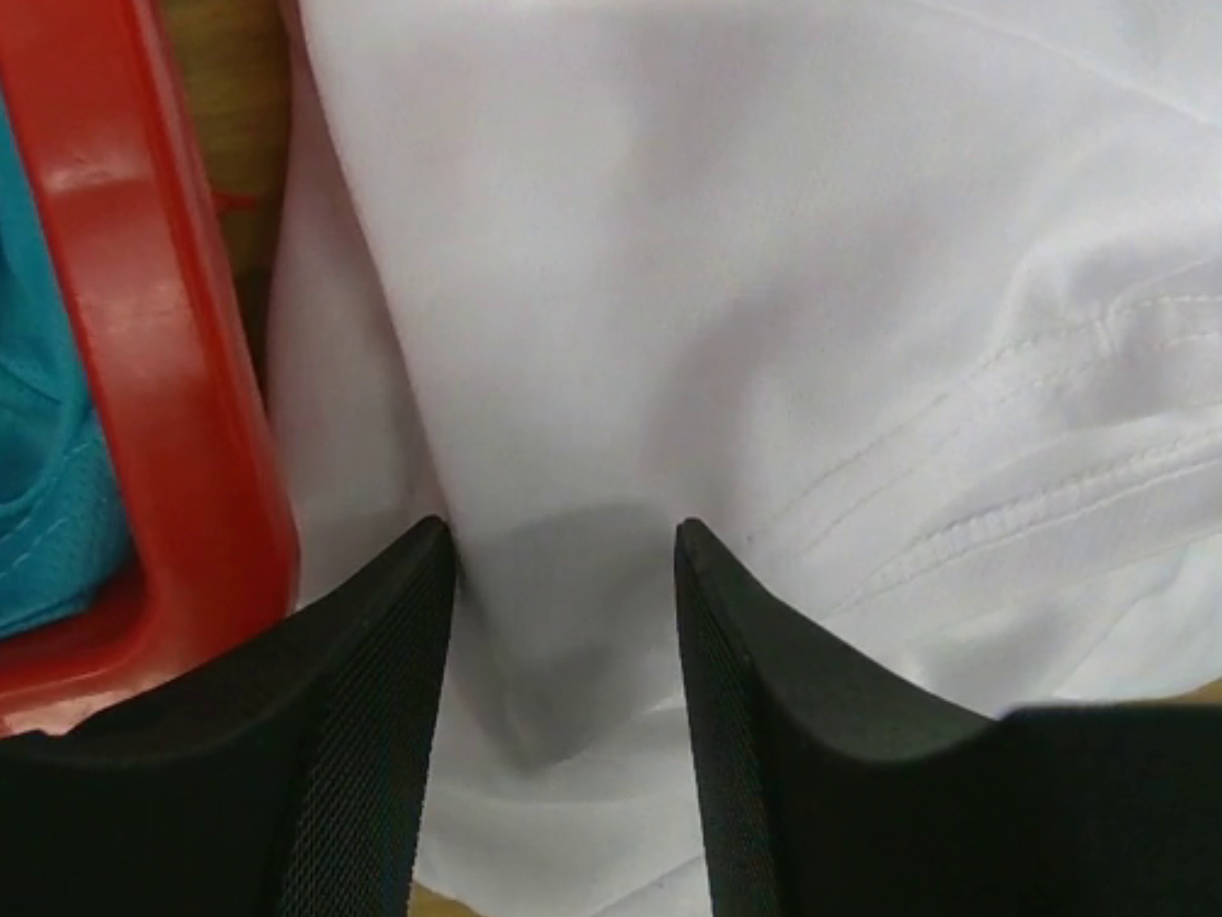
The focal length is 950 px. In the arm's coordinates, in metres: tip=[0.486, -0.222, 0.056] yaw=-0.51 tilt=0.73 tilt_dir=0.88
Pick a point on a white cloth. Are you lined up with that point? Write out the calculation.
White cloth: pixel (864, 197)
Where the gripper would land, going straight down: (553, 532)
Error right in the picture ≈ 0.050 m
Error up in the picture ≈ 0.054 m
Picture right, in the arm's axes = (cos(yaw), sin(yaw)) = (cos(-0.51), sin(-0.51)) = (0.873, -0.488)
Picture up, in the arm's axes = (-sin(yaw), cos(yaw)) = (0.488, 0.873)
Move = error right × picture right + error up × picture up = 0.050 × (0.873, -0.488) + 0.054 × (0.488, 0.873) = (0.070, 0.023) m
Goal = tip + move = (0.486, -0.222) + (0.070, 0.023) = (0.556, -0.199) m
Length of the move = √(0.070² + 0.023²) = 0.074 m
Lined up (within 0.02 m)? 0.074 ≥ 0.02, so no
